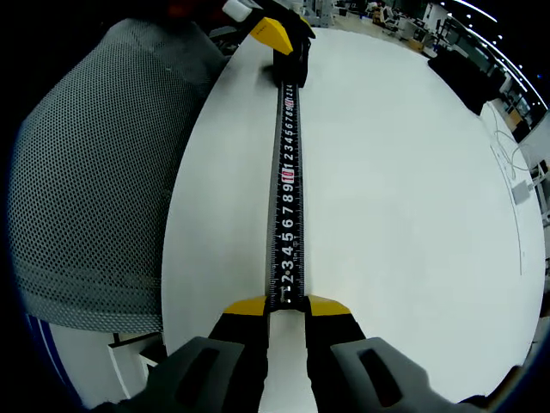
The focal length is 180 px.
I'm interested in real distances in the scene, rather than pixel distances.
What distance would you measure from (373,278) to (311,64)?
314mm

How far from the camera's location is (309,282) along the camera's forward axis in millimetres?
131

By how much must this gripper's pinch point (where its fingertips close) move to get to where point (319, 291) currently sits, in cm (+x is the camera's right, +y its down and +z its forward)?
(2.4, -0.1, 0.3)

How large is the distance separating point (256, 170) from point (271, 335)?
14.1 centimetres

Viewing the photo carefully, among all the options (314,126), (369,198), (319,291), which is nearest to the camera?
(319,291)

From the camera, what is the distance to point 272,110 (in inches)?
7.44

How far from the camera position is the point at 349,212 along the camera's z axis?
0.482ft

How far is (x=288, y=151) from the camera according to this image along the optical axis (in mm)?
155

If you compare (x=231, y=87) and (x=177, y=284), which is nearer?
(x=177, y=284)

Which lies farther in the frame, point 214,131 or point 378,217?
point 214,131

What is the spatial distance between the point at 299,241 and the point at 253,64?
0.30 meters

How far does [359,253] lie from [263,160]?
11.8 centimetres

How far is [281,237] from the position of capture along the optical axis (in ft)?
0.42

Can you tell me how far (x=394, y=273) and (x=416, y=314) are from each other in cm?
5.1

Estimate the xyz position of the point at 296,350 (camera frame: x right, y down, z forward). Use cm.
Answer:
(1.2, 10.8, 11.3)

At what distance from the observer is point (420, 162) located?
16.2 cm

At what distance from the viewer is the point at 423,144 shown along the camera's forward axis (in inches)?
6.70

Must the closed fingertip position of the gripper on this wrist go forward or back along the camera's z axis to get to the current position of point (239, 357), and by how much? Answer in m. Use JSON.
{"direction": "back", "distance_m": 0.077}

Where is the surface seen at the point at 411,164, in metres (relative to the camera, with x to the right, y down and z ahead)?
(0.142, -0.052, 0.161)

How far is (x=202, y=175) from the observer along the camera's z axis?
0.17m

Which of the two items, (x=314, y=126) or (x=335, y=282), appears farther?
(x=314, y=126)

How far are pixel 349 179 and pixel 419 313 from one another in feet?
0.48

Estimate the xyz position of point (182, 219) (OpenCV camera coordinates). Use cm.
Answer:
(-9.2, 0.8, 15.1)

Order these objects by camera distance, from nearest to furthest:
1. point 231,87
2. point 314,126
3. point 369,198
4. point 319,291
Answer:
point 319,291 → point 369,198 → point 314,126 → point 231,87

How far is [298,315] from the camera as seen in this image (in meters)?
0.12

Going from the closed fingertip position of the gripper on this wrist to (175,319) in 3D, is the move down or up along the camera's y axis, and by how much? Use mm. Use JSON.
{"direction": "down", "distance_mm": 34}

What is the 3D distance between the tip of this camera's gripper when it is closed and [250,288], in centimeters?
2.9
